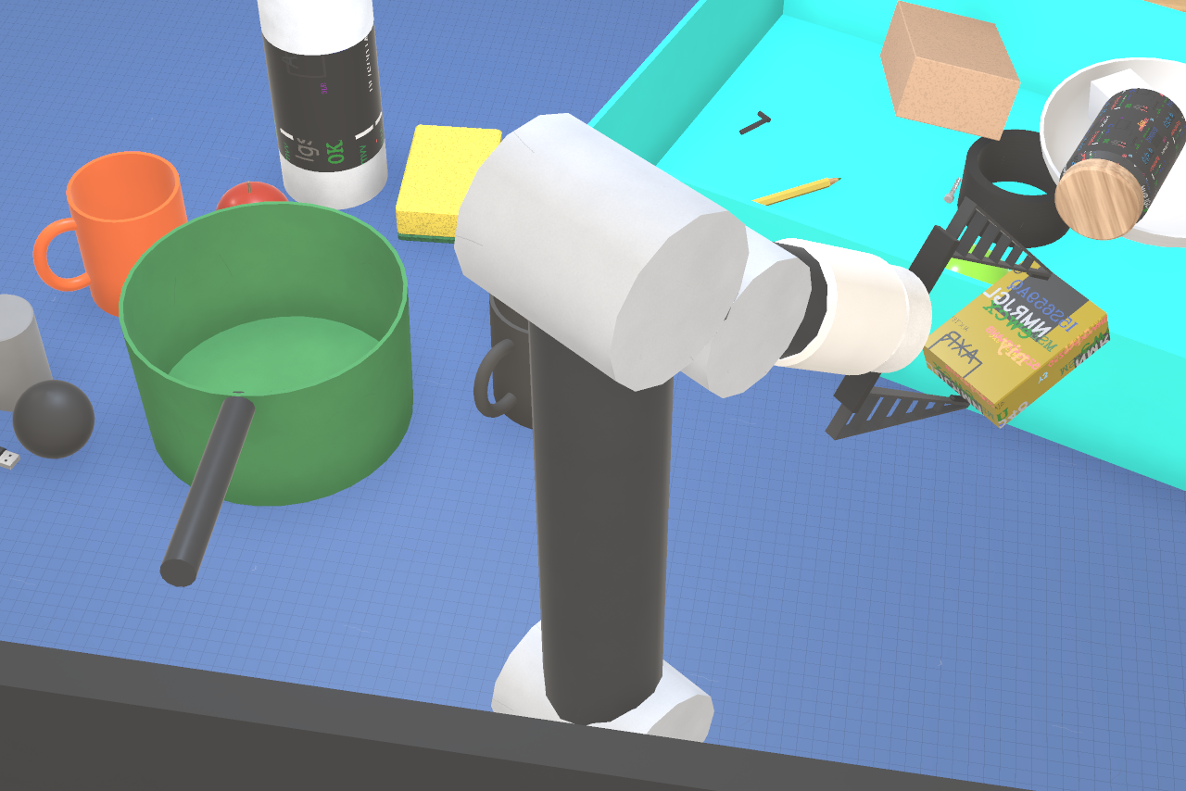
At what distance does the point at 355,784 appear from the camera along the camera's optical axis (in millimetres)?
719

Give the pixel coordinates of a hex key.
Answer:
(757, 123)

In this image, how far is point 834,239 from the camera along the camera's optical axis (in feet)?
4.377

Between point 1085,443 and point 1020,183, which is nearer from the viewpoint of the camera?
point 1085,443

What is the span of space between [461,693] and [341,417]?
209 millimetres

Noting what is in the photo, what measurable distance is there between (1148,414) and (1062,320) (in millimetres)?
195

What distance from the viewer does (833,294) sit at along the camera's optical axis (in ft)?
3.196

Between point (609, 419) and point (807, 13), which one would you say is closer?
point (609, 419)

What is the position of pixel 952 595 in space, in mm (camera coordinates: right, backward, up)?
(244, -1256, -136)

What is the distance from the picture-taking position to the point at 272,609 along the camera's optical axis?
1242mm

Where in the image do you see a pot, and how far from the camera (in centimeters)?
(264, 334), 142.1 centimeters

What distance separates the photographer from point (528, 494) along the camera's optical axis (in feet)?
4.316

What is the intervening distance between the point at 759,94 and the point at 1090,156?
37.4 centimetres

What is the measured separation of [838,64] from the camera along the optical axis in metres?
1.672

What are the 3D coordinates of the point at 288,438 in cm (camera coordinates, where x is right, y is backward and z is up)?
(-20.7, -125.6, -2.9)

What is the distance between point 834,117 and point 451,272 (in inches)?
15.05

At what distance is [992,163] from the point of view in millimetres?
1540

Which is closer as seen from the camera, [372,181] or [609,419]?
[609,419]

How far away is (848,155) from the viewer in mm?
1581
